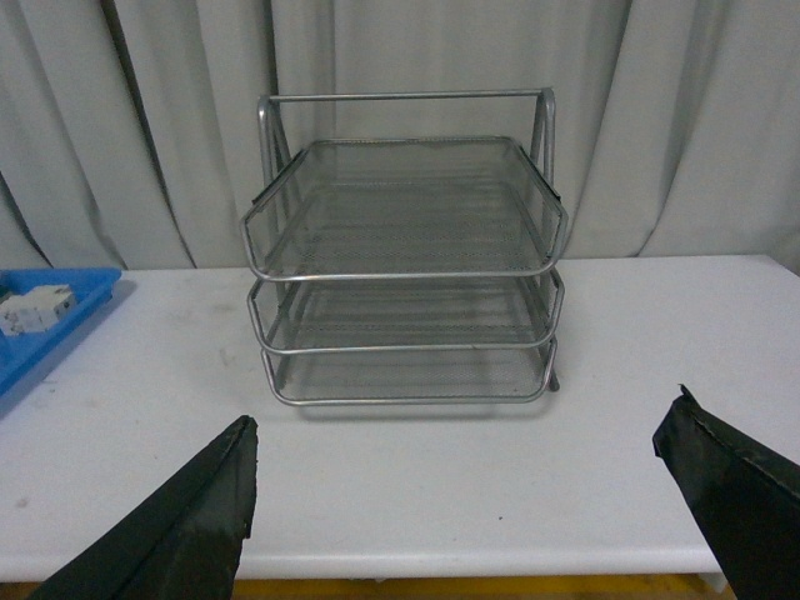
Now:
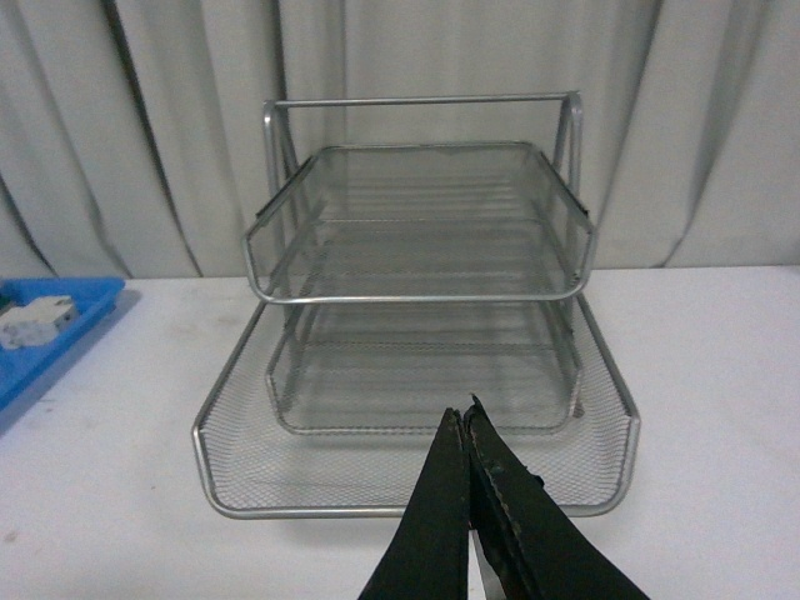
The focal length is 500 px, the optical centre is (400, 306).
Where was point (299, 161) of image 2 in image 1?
[291, 154]
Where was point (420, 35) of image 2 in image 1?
[405, 35]
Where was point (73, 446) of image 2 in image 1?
[77, 423]
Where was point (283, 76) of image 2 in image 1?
[275, 73]
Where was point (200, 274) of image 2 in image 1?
[194, 265]
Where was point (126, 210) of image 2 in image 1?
[123, 202]
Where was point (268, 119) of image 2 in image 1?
[261, 113]
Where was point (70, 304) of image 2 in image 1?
[69, 292]
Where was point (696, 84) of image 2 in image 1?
[664, 83]
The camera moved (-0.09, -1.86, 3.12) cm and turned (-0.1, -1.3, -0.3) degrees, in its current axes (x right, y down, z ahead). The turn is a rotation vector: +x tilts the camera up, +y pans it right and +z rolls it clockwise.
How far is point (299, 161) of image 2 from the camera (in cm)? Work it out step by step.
In image 1: (291, 154)
Lens distortion: small
Corrected for the turn = (291, 154) rotated by (0.1, 1.3, 0.3) degrees = (304, 153)
Parallax in y = 153 - 161 = -8 px, too small to triangulate
Depth by eye: about 62.9 cm
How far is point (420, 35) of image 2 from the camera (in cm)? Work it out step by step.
In image 1: (405, 35)
Lens distortion: small
Corrected for the turn = (405, 35) rotated by (0.1, 1.3, 0.3) degrees = (418, 34)
Parallax in x = 418 - 420 = -2 px, too small to triangulate
Depth by eye: about 54.8 cm
